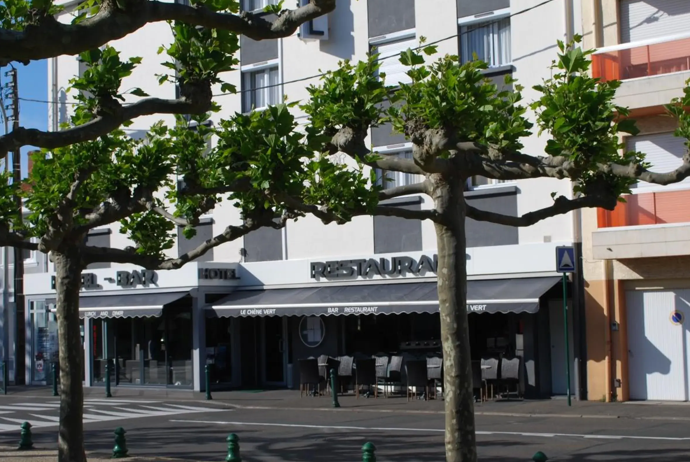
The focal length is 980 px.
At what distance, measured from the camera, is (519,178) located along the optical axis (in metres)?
9.03

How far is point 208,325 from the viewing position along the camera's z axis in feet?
91.8

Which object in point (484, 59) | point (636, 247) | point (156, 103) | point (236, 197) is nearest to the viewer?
point (156, 103)

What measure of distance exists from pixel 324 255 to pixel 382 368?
13.2 feet

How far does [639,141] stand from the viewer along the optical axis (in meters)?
21.0

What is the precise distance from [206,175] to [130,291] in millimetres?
17630

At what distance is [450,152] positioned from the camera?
942cm

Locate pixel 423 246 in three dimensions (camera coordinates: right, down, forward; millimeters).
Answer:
(1943, 385, 24351)

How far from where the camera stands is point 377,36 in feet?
82.6

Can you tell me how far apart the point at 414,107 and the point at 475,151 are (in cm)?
71

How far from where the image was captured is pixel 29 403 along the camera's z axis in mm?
25692

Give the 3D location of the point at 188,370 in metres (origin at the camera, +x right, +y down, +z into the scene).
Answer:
(-4.46, 3.99, 27.77)

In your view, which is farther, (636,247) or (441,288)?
(636,247)

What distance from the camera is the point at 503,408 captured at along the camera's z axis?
20575 millimetres

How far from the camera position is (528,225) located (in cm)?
980

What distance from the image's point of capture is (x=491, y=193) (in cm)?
2289

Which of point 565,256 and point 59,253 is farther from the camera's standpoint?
point 565,256

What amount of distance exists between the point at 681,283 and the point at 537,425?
5.36 m

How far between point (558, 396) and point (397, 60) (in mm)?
9230

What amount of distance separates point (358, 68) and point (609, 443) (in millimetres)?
7803

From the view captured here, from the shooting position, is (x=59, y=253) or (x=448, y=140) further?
(x=59, y=253)

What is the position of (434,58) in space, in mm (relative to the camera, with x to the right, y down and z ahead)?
(2081, -4017, 22937)

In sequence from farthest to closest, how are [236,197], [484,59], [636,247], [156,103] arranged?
[484,59]
[636,247]
[236,197]
[156,103]
